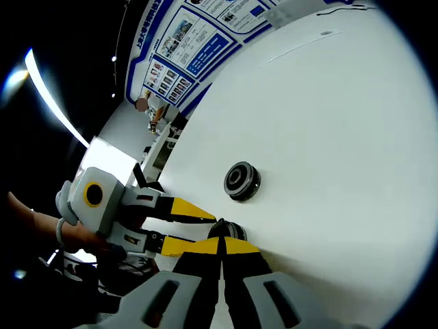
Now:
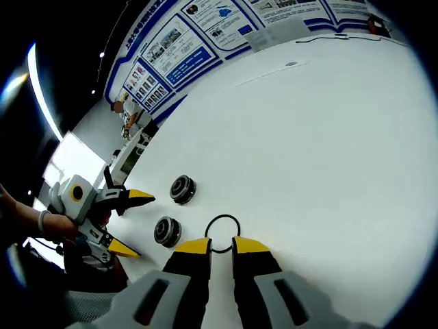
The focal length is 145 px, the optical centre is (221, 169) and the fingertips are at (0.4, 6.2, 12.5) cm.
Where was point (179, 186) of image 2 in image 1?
[239, 178]
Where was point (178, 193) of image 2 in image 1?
[240, 187]
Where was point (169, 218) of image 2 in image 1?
[226, 221]
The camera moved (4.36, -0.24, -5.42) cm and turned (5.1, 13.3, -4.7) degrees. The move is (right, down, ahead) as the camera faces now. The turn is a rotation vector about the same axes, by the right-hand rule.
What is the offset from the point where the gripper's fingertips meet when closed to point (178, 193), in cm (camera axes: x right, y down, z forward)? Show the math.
In image 1: (240, 187)
Lens distortion: small
With the camera's turn undone = (240, 187) rotated by (-5.1, -13.3, 4.7) degrees = (204, 200)
Parallax in x = 204 - 178 = 26 px
Pixels from centre = 204 - 221 = -17 px
Depth = (focal length · move right - pixels from centre · move ahead) / parallax = (145 · 4.36 - (-17) · (-5.42)) / 26 = (632.2 - 92.14) / 26 = 540.06 / 26 = 20.8 cm
Right of the camera ≈ -6.4 cm
Down from the camera ≈ 3.6 cm
Offset = (right, down, depth) - fingertips = (-6.4, 3.6, 20.8) - (0.4, 6.2, 12.5) = (-6.8, -2.6, 8.3) cm
Is that point where the fingertips would close? no
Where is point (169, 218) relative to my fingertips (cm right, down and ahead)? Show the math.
In image 1: (226, 221)
Lens distortion: too large to triangulate
Depth by eye ≈ 17.9 cm
Right of the camera ≈ -7.1 cm
Down from the camera ≈ 6.6 cm
Offset = (right, down, depth) - fingertips = (-7.1, 6.6, 17.9) - (0.4, 6.2, 12.5) = (-7.5, 0.4, 5.4) cm
Is that point where the fingertips would close? no
